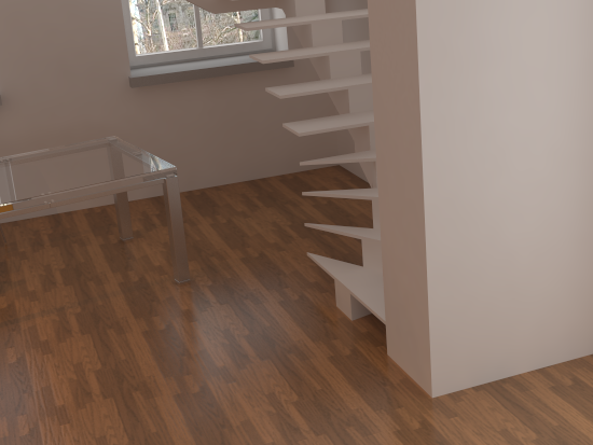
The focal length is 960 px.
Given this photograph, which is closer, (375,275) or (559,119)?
(559,119)

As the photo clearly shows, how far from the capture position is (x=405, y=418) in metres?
4.29

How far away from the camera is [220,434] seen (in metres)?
4.31

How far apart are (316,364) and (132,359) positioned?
992mm

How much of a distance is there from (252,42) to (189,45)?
1794 millimetres

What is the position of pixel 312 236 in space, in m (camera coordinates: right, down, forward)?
(0.11, 0.10, 6.65)

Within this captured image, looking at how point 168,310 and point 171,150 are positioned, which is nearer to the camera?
point 168,310

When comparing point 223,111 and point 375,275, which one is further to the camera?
point 223,111

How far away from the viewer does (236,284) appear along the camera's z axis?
5937 mm

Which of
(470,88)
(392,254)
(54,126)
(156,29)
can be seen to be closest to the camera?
(470,88)

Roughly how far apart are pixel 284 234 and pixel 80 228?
1.59 meters

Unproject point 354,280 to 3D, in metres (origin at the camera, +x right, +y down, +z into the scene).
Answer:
(0.32, 0.33, 5.37)

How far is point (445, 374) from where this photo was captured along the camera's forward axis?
4.43 metres

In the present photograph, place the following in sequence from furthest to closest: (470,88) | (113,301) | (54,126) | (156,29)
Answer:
(156,29), (54,126), (113,301), (470,88)

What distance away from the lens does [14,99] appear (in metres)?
7.27

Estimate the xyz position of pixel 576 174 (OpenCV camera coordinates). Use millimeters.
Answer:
(1296, -224, 4361)

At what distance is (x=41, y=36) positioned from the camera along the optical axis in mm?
7203

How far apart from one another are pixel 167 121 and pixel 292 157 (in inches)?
44.4

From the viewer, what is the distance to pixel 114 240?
272 inches

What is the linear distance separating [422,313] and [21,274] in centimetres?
315

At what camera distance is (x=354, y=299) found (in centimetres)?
528

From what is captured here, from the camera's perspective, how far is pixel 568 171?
4.34m

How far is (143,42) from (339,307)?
499 centimetres
